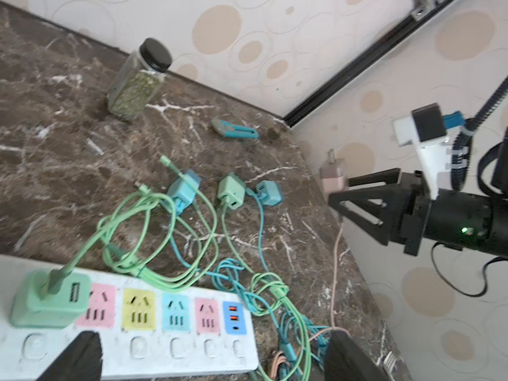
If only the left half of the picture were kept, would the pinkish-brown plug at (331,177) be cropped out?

Yes

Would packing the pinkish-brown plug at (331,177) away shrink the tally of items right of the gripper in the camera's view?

Yes

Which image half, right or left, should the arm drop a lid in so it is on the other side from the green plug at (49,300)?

Right

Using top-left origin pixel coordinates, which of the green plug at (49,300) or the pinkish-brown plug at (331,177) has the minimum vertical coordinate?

The pinkish-brown plug

